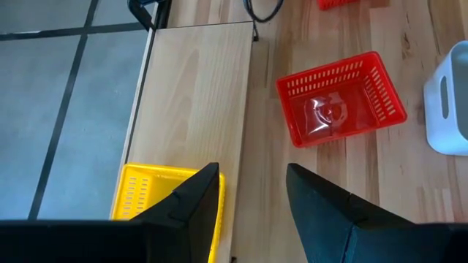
How much more forward travel do the fingers need to be level with the white basket at (446, 88) (metres)? A rough figure will do.
0.21
In order to align with the red basket at (341, 103), should the arm translate left or right?
right
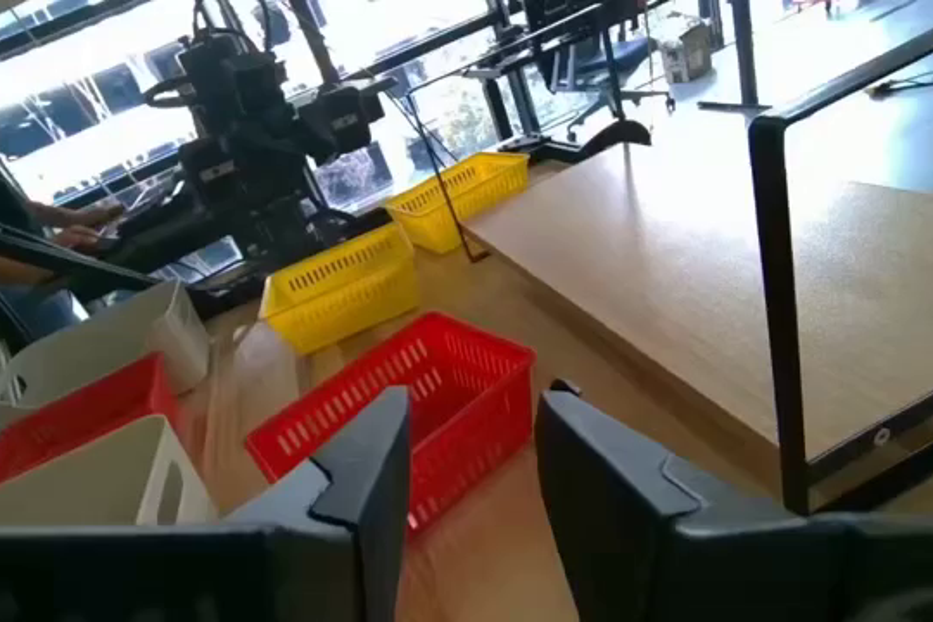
How much more forward travel do the fingers need to be level with the red basket at (465, 370) (metres)? A rough figure will do.
0.24
In order to align with the yellow basket at (349, 287), should the arm translate left or right?
left
